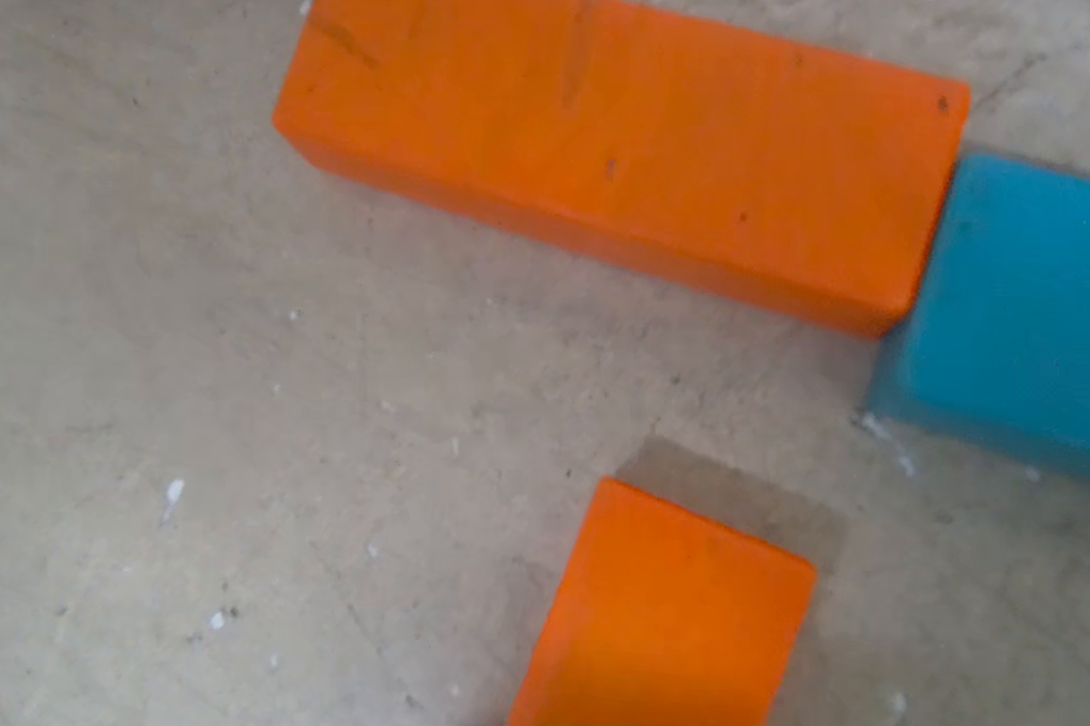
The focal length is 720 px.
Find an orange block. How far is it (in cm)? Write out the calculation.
Pixel: (728, 158)
Edges: (303, 31), (938, 216)
Apparent size = √((938 − 303)² + (216 − 31)²) = 661 px
Actual size ≈ 8.8 cm
Distance from the camera = focal length × actual size ÷ apparent size = 720 × 8.8 ÷ 661 = 9.6 cm
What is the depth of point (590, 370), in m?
0.107
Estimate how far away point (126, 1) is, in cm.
12.4
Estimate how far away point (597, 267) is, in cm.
10.8
